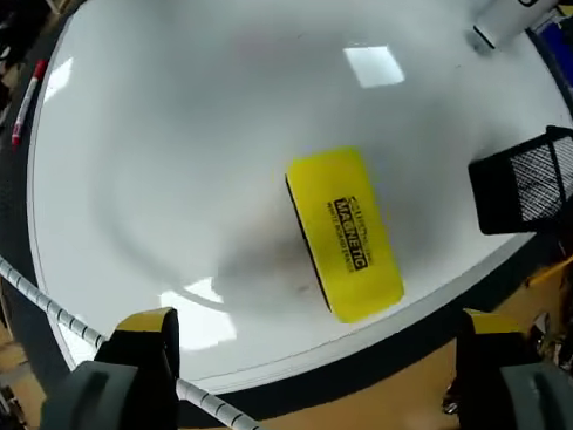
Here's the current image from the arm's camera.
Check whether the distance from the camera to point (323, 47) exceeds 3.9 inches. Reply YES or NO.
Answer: YES.
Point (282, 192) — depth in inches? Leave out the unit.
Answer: 6.8
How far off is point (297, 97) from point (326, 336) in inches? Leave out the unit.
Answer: 7.3
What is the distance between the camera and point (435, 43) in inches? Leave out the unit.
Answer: 7.6
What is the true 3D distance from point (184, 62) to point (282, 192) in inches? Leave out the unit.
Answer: 6.1
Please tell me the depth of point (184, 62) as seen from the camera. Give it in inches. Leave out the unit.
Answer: 7.2
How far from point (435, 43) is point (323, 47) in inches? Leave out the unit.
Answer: 5.6
